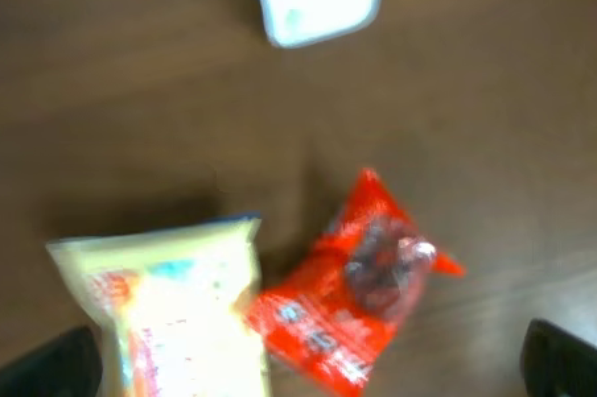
From the camera's view, if a tape measure were pulled out from the orange-and-white packet at x=159, y=284 to reach the gripper, which way would it extend, right or left?
right
Which direction, left or right as seen by the camera, moves the orange-and-white packet at x=159, y=284 horizontally farther from the red packet at x=326, y=318?
left
